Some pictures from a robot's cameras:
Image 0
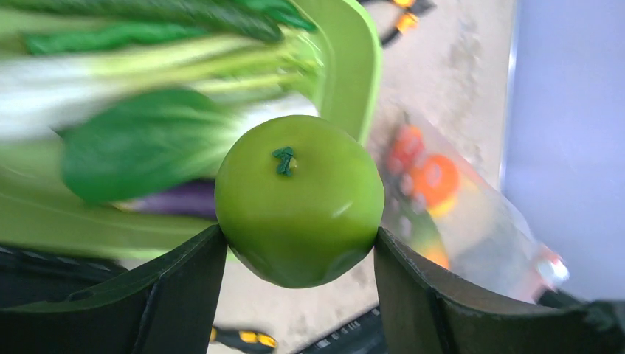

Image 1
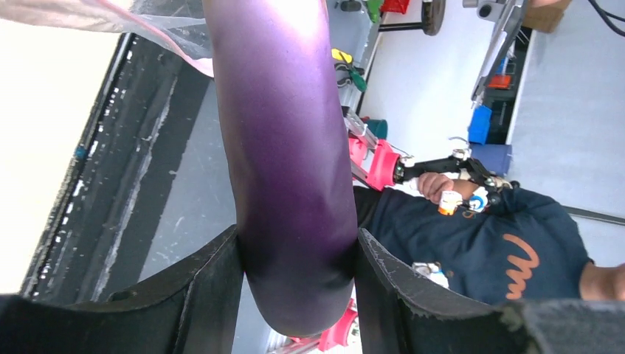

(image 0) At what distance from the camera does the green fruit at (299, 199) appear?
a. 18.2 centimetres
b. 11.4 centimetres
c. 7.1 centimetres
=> b
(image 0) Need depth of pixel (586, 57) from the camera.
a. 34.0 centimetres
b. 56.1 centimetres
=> b
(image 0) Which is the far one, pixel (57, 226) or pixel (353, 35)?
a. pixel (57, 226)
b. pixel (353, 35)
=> b
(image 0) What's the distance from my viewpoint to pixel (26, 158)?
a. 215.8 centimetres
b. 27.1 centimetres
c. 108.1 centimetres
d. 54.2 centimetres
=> b
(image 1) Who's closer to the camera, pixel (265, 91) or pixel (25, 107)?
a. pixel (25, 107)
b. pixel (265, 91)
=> b
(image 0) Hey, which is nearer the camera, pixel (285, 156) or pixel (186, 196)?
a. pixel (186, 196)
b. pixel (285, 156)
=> b
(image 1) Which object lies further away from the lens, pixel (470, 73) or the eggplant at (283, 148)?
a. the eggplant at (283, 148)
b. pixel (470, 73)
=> b
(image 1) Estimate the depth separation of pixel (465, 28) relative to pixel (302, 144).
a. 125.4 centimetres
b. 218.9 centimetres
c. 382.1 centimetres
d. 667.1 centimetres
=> b
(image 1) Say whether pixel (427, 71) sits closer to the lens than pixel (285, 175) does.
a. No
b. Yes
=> a
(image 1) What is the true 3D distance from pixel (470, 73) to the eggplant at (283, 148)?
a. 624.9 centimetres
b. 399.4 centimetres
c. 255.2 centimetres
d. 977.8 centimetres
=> c
